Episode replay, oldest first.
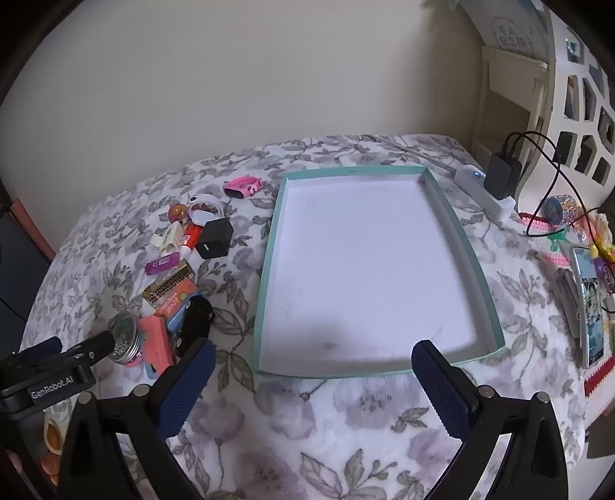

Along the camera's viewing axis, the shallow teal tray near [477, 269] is 211 millimetres out.
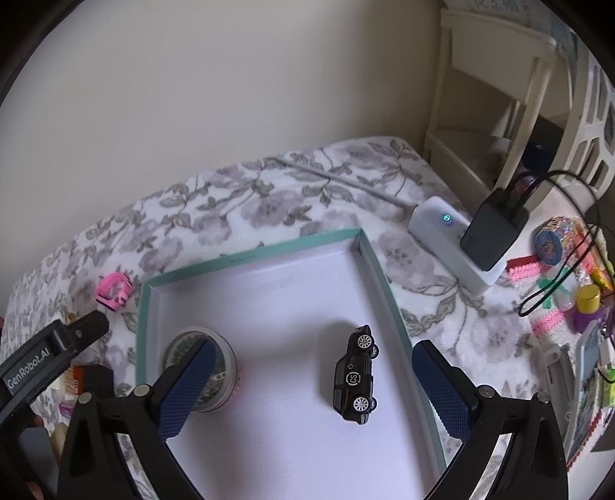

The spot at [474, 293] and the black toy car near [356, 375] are 153 millimetres apart.
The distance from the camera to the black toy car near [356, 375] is 147 millimetres.
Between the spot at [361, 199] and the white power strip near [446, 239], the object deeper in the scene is the spot at [361, 199].
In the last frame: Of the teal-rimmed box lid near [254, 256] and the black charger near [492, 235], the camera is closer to the black charger.
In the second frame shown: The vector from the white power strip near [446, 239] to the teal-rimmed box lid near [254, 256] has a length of 189 millimetres.
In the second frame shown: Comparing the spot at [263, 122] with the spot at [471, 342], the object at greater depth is the spot at [263, 122].
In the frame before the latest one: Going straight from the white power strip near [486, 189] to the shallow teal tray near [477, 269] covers 172 millimetres.
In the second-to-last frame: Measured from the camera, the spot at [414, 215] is 298 millimetres away.
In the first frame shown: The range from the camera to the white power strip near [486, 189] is 279 millimetres.
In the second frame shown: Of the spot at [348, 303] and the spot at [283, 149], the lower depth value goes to the spot at [348, 303].
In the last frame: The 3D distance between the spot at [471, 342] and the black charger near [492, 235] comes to 100 millimetres.
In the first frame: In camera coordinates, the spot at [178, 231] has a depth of 320 millimetres.
